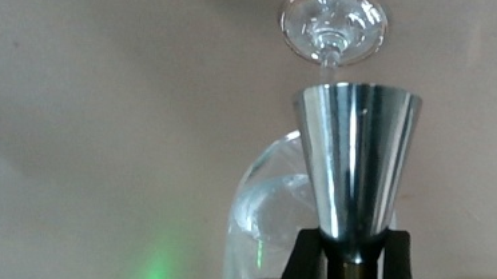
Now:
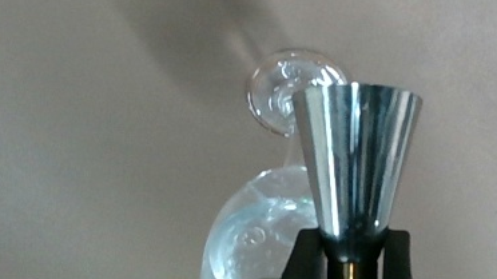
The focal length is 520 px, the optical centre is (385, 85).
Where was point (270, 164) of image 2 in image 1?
[297, 86]
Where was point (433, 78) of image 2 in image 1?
[478, 25]
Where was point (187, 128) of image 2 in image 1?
[216, 44]
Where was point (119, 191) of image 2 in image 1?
[146, 93]
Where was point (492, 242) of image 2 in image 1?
out of view
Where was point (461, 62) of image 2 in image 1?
out of view
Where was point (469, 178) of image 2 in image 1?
[495, 121]
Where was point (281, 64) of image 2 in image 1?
out of view
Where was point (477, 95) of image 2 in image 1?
out of view
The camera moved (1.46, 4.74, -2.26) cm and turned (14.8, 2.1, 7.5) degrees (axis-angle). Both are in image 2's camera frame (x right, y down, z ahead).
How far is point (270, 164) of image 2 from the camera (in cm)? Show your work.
In image 1: (297, 86)
Lens distortion: small
Corrected for the turn = (297, 86) rotated by (-14.8, -2.1, -7.5) degrees = (283, 237)
Shift in y = 237 - 164 = 73 px
Pixels from centre = 237 - 85 = 152 px
Depth = (focal length * move down - pixels from centre * move ahead) / shift = (520 * 4.74 - 152 * (-2.26)) / 73 = (2464.8 - (-343.52)) / 73 = 2808.32 / 73 = 38.5 cm
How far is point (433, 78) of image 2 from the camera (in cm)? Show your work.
In image 1: (478, 25)
Lens distortion: small
Corrected for the turn = (478, 25) rotated by (-14.8, -2.1, -7.5) degrees = (459, 149)
Shift in y = 149 - 78 = 71 px
Pixels from centre = 149 - 85 = 64 px
Depth = (focal length * move down - pixels from centre * move ahead) / shift = (520 * 4.74 - 64 * (-2.26)) / 71 = (2464.8 - (-144.64)) / 71 = 2609.44 / 71 = 36.8 cm
